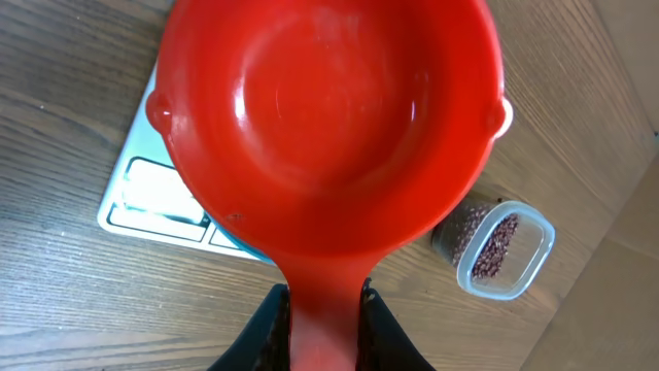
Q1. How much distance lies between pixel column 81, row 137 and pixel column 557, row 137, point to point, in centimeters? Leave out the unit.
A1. 57.3

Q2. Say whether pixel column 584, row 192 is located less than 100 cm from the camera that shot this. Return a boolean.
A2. true

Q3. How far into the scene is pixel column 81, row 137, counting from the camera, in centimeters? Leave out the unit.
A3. 21.7

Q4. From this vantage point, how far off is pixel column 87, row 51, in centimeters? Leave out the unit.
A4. 20.3

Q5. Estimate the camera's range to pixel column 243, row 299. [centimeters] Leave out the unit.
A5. 32.6

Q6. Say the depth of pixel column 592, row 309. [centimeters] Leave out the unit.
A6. 70.4

